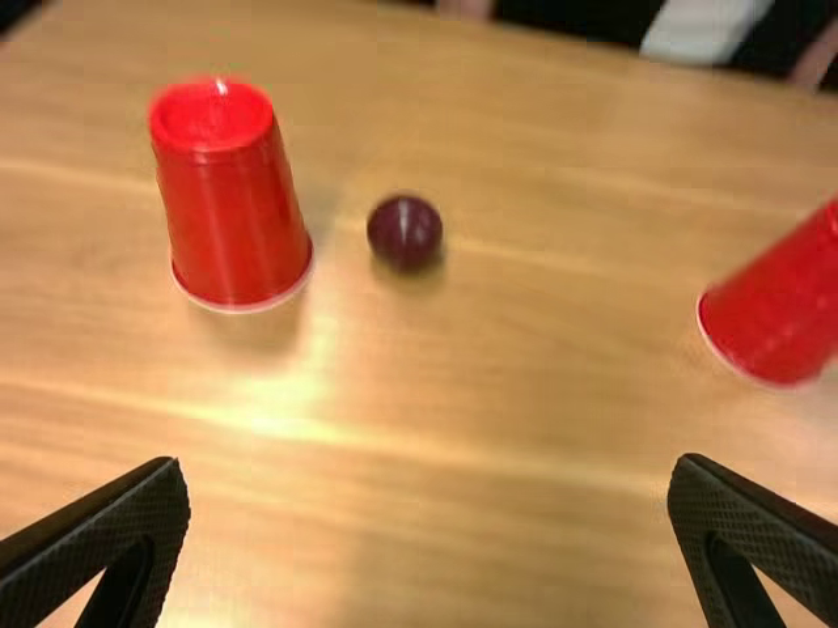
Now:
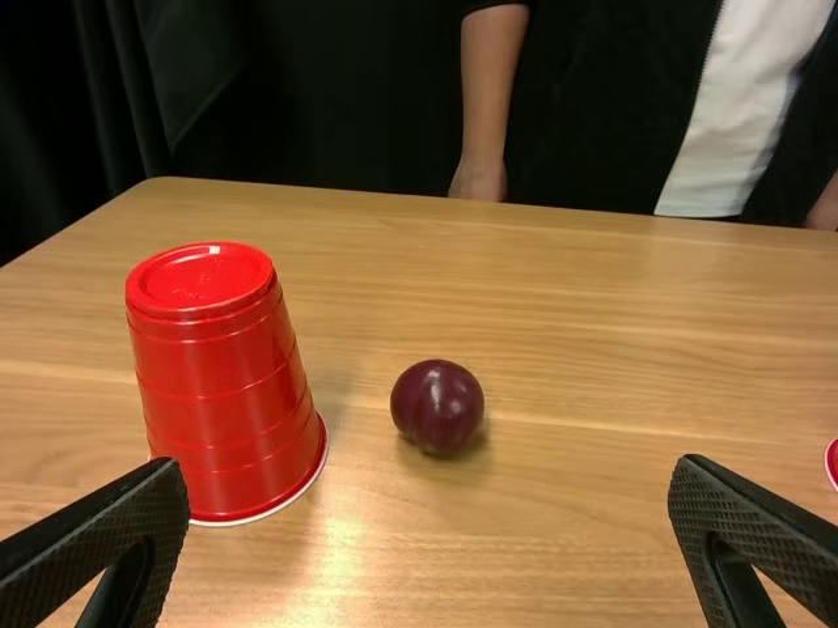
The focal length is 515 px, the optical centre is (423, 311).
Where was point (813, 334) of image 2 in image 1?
[737, 194]
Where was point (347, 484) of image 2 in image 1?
[329, 288]
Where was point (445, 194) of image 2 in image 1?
[435, 4]
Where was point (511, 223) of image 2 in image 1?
[496, 49]
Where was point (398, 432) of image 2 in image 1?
[372, 250]
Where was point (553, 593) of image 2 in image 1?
[474, 373]
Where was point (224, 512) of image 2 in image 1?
[235, 303]
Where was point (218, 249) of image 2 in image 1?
[225, 88]
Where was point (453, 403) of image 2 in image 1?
[417, 234]
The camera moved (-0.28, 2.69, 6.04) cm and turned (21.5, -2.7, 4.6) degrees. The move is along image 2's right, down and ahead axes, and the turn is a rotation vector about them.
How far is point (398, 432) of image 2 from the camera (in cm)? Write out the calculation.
Match in image 1: (372, 250)
Lens distortion: small
Corrected for the turn = (372, 250) rotated by (-21.5, 2.7, -4.6) degrees = (399, 450)
Disparity in y = 450 - 432 = 18 px
Pixels from centre = 450 - 311 = 139 px
Depth = (focal length * move down - pixels from centre * move ahead) / disparity = (515 * 2.69 - 139 * 6.04) / 18 = (1385.35 - 839.56) / 18 = 545.79 / 18 = 30.3 cm
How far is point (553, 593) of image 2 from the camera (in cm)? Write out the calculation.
Match in image 1: (474, 373)
Lens distortion: small
Corrected for the turn = (474, 373) rotated by (-21.5, 2.7, -4.6) degrees = (521, 584)
Disparity in x = 521 - 553 = -32 px
Pixels from centre = 521 - 423 = 98 px
Depth = (focal length * move right - pixels from centre * move ahead) / disparity = (515 * (-0.28) - 98 * 6.04) / (-32) = (-144.2 - 591.92) / (-32) = -736.12 / (-32) = 23.0 cm
